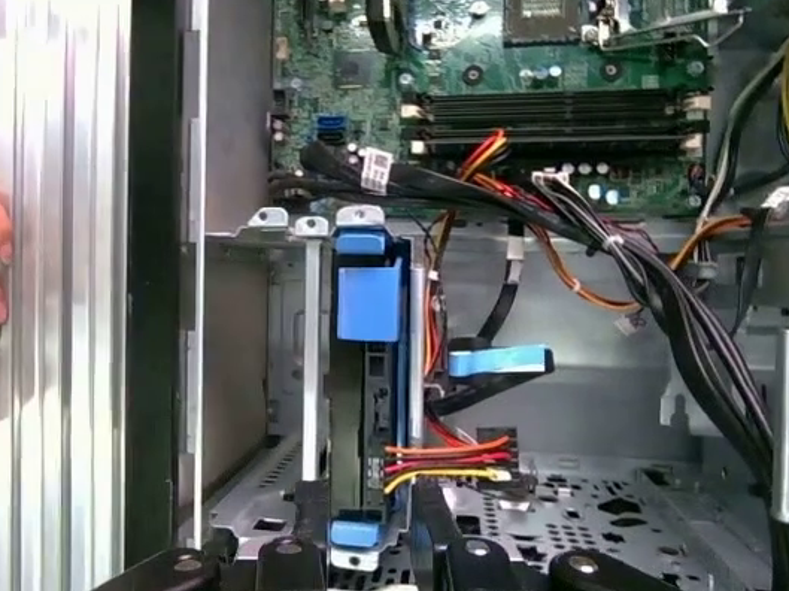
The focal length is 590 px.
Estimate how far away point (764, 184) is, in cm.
31.9
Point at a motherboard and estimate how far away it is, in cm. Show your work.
Location: (434, 29)
Opposite edges: (273, 55), (710, 63)
Size in the image = √((710 - 273)² + (63 - 55)²) = 437 px
True size ≈ 24.4 cm
Depth = focal length × true size / size in the image = 590 × 24.4 / 437 = 32.9 cm
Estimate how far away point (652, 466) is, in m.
0.338
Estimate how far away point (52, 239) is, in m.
0.412
